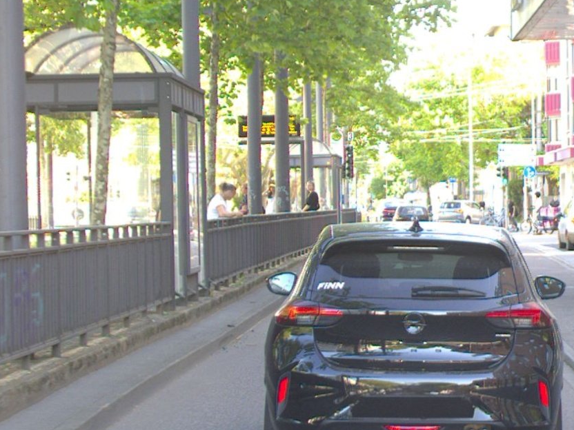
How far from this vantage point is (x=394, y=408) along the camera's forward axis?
12391 millimetres

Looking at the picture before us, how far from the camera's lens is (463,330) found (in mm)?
12373

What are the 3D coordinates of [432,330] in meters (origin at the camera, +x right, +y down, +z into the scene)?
(0.76, 0.60, 12.31)

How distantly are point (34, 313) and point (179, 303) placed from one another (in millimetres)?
8798

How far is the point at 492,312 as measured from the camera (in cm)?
1249

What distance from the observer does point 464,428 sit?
1222 cm

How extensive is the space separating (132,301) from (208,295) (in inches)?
210

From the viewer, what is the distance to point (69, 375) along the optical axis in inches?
647

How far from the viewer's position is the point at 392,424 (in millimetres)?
12385

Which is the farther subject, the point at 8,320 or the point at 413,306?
the point at 8,320

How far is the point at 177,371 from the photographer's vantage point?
63.5 feet

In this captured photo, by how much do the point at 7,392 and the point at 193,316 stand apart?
9503mm

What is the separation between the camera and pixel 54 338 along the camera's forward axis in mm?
16913

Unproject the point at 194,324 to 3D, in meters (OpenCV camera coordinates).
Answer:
(-0.95, 1.12, 24.39)

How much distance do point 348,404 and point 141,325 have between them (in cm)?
1022

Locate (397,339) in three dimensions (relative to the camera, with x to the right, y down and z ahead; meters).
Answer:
(0.58, 0.65, 12.47)

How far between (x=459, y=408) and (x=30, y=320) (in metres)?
4.44

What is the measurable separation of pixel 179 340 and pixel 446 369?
35.8 feet

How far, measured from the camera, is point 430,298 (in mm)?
12492
